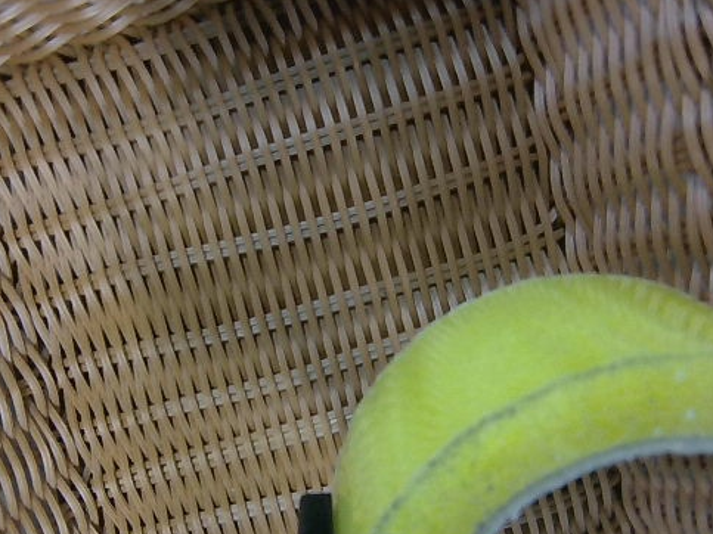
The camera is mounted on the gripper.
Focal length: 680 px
What's the camera depth reading for the tape at (x=539, y=379)? No need to be exact.
0.11 metres
How far off is the basket weave at (x=214, y=233) from whoever took this picture? No need to be exact.
0.22 metres
Using depth, how far is the basket weave at (x=214, y=233) from the tape at (x=539, y=379)? No need to be exact.
0.14 metres
Would you say the point at (x=418, y=248) lies more than 0.09 metres from where the camera is?
Yes
How far does the point at (x=244, y=266) lie from the point of view of this shot? No need to be exact.
0.23 metres
